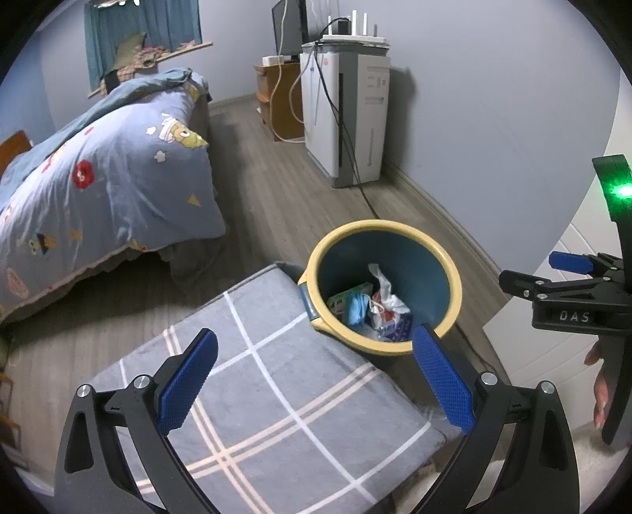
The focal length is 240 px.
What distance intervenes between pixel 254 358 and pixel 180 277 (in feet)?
1.639

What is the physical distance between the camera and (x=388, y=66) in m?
0.642

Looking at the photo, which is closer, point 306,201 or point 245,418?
point 245,418

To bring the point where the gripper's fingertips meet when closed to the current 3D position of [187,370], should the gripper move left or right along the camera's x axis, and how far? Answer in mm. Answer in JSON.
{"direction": "left", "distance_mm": 49}

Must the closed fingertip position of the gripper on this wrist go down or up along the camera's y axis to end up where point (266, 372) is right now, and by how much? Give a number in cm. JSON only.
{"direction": "down", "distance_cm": 12.4}

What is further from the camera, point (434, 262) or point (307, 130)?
point (307, 130)

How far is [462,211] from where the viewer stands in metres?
0.699

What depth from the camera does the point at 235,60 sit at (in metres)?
1.969

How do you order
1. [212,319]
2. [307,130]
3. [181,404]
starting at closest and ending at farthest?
[181,404] → [212,319] → [307,130]

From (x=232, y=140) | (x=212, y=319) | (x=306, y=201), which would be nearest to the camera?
(x=212, y=319)

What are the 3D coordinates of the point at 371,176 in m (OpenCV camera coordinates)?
(0.243, -0.374, 1.011)

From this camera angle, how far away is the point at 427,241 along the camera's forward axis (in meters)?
0.422

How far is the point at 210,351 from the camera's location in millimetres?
96

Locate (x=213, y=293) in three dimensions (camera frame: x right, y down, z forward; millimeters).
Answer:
(-306, 97, 677)

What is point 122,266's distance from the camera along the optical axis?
75.0 centimetres

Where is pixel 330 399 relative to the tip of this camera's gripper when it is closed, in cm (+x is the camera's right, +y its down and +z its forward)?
(1.9, 15.0, 15.6)

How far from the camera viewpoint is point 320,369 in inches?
12.37

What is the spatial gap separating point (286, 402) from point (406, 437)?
0.169m

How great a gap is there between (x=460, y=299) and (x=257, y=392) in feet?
1.105

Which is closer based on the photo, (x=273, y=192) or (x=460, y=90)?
(x=460, y=90)

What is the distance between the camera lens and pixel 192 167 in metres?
0.473

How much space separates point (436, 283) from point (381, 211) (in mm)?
529

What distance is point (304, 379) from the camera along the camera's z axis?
30.7 centimetres

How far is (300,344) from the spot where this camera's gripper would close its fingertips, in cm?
22.7

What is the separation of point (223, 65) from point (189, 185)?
264.6 centimetres

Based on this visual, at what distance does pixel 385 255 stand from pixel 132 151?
62.7 cm

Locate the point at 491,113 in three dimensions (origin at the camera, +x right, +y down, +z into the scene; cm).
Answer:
(47.3, -39.9, 43.7)
